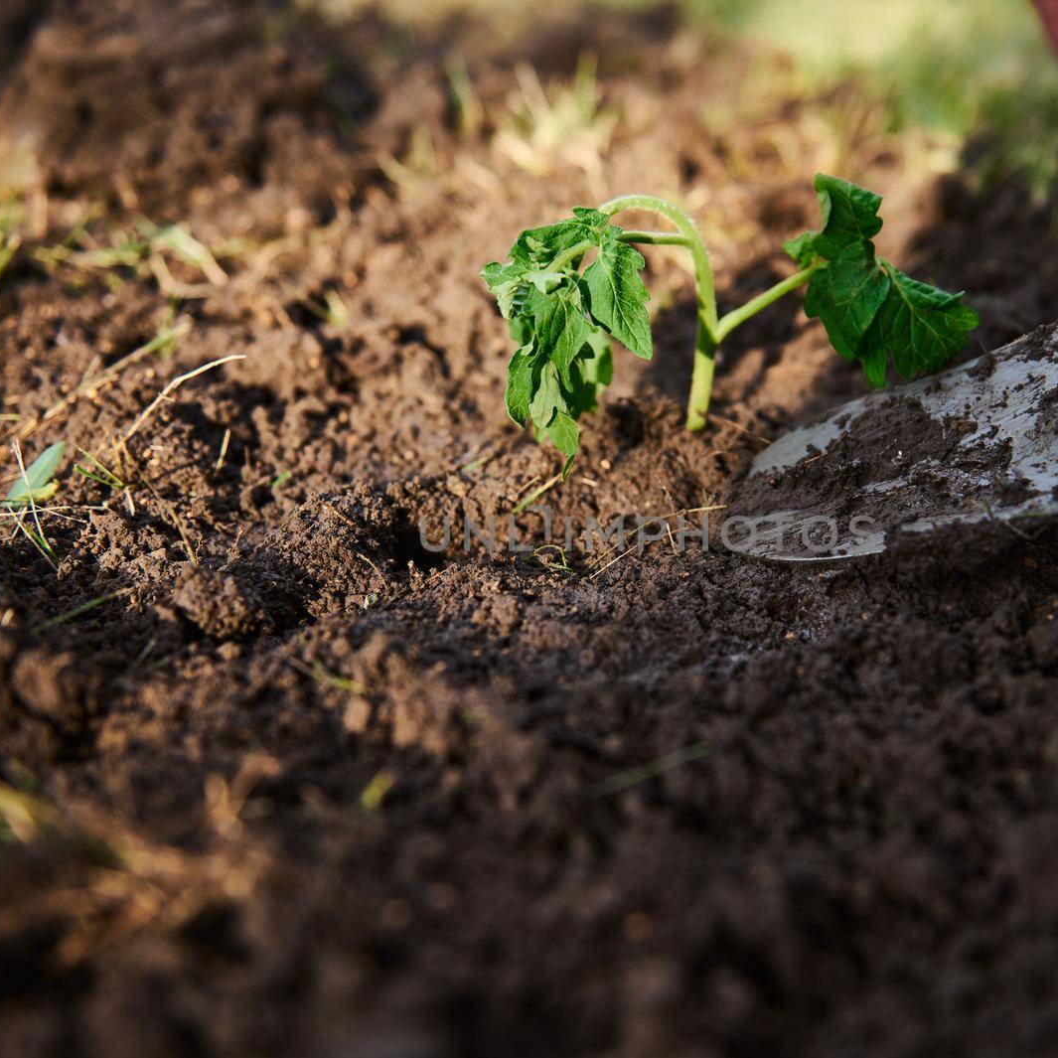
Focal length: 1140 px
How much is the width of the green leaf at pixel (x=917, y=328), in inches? About 1 in across.
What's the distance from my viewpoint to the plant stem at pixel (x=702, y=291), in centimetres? Its depth is about 31 cm.
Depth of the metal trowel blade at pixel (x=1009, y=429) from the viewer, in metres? 0.29 m or so.
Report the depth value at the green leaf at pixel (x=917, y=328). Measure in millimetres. It's 290 mm away.
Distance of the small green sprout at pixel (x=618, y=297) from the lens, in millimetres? 269 mm, roughly.
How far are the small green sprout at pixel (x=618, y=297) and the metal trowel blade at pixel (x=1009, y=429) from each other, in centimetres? The distance is about 11 cm.
